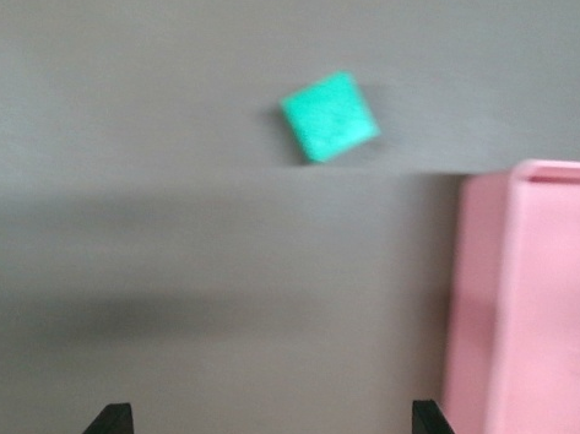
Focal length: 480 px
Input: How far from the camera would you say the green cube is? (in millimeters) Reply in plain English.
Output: The green cube has a depth from the camera of 331 mm.
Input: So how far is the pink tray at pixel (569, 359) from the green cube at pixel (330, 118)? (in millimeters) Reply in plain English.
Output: The vector from the pink tray at pixel (569, 359) to the green cube at pixel (330, 118) has a length of 306 mm.
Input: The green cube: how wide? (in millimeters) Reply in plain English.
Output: For the green cube, the width is 52 mm.
